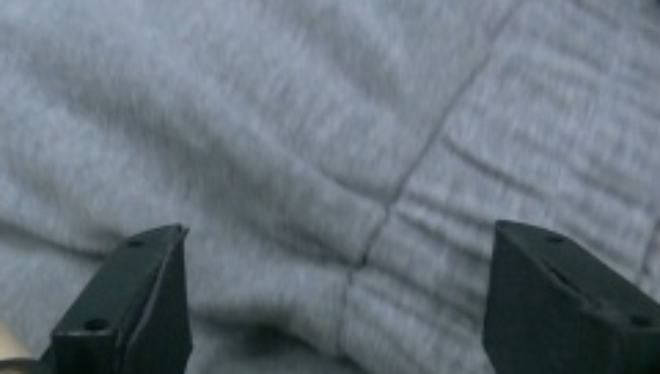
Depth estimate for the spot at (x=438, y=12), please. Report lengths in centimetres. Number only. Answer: 14.8
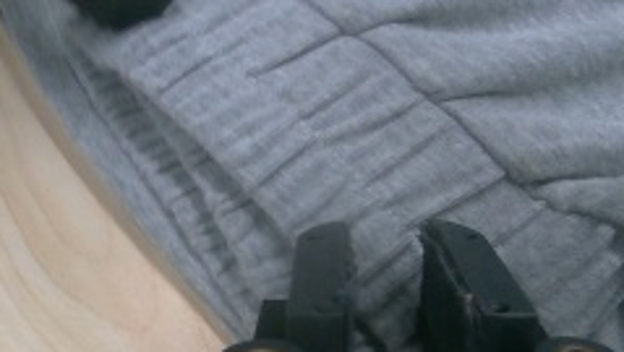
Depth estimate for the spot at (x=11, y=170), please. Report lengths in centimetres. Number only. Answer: 15.4
